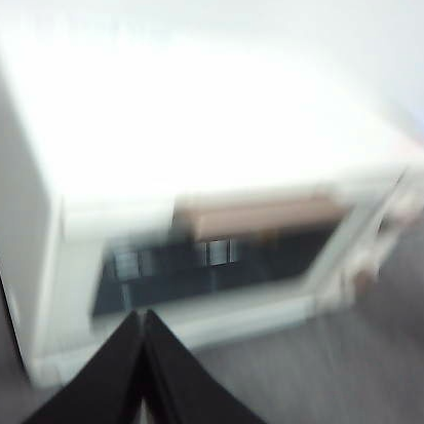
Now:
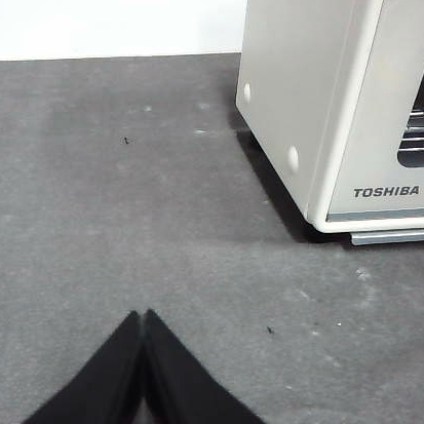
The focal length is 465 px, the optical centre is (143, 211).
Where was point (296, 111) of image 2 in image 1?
[14, 261]
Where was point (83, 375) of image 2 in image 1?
on the gripper
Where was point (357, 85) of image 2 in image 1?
[47, 281]
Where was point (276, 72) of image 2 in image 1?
[2, 211]
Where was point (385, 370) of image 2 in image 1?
out of view
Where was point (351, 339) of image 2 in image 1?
out of view
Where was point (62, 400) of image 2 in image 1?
on the gripper
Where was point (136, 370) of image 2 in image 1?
on the gripper
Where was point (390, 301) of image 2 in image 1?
hidden
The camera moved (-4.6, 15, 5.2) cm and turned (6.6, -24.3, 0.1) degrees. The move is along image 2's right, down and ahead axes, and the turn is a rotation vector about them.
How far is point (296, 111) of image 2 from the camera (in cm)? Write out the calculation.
Match in image 1: (14, 261)
Lens distortion: small
With the camera's turn undone = (14, 261) rotated by (-6.6, 24.3, -0.1) degrees = (215, 315)
Disparity in y = 315 − 111 = 204 px
Pixels from centre = 315 − 211 = 104 px
Depth = (focal length × move down − pixels from centre × move ahead) ÷ disparity = (465 × 15 − 104 × 5.2) ÷ 204 = (6975 − 540.8) ÷ 204 = 6434.2 ÷ 204 = 31.5 cm
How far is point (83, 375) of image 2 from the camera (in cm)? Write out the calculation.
Match in image 1: it moves with the camera, so can't triangulate
Depth by eye ≈ 8.9 cm
